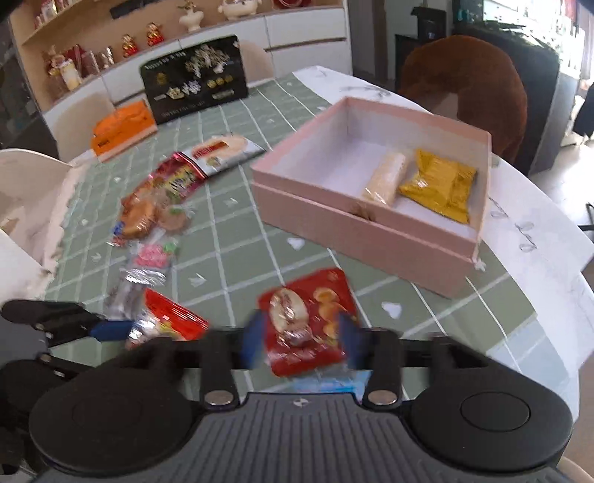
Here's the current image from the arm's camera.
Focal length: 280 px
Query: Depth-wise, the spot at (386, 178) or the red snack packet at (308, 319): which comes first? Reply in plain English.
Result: Of the two, the spot at (386, 178) and the red snack packet at (308, 319), the one nearest the camera is the red snack packet.
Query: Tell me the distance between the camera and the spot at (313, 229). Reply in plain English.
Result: The spot at (313, 229) has a depth from the camera of 24.1 cm.
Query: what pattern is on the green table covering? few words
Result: white grid lines
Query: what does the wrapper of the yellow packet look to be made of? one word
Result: Plastic
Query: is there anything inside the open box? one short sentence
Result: Yes, there are packets in it.
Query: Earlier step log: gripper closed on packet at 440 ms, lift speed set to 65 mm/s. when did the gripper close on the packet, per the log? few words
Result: at 440 ms
